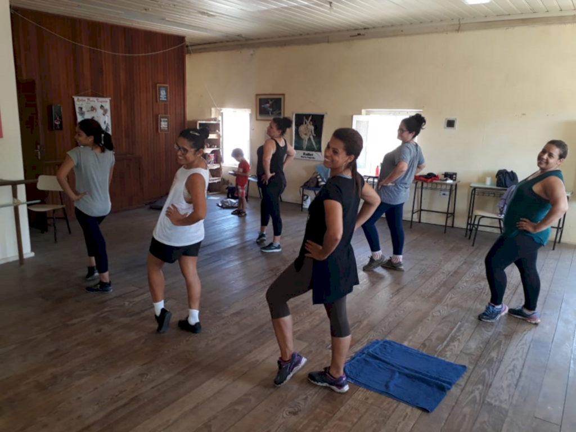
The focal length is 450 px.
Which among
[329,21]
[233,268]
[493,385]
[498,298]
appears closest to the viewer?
[493,385]

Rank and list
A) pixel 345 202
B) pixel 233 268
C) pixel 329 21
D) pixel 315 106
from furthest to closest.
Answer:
1. pixel 315 106
2. pixel 329 21
3. pixel 233 268
4. pixel 345 202

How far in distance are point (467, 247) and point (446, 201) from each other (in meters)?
1.29

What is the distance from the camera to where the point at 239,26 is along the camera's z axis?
730cm

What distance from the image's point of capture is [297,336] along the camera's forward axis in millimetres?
3291

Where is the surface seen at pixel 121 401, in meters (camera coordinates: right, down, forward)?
(-0.91, 1.02, 2.47)

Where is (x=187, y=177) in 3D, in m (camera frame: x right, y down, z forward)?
(-0.62, -0.24, 2.80)

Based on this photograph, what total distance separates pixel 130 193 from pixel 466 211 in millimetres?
5424

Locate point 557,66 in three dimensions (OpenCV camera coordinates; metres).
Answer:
(3.52, -1.96, 5.91)

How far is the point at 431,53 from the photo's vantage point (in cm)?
676

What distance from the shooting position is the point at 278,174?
5117 millimetres

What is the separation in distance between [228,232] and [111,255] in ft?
5.49

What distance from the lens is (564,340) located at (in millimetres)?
3340

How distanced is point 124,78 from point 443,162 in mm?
5240

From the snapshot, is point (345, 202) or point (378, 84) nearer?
point (345, 202)

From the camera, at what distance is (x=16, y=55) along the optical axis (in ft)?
19.6

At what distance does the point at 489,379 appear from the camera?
2793mm

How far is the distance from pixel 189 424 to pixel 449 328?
212cm

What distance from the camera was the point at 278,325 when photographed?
2.55m

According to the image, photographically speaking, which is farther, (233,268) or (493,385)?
(233,268)

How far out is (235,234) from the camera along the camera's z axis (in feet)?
20.1

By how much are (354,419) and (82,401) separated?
1473 mm

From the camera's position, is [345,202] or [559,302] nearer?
[345,202]
